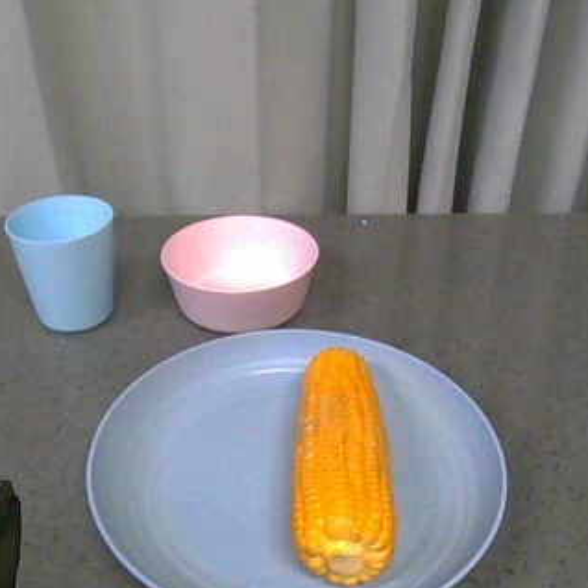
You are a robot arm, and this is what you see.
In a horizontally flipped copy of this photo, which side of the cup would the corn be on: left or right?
left
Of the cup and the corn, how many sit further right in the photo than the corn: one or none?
none
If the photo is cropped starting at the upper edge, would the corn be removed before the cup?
no
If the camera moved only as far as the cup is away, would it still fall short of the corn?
no
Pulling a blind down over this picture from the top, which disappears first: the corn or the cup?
the cup
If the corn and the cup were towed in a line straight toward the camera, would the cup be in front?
no
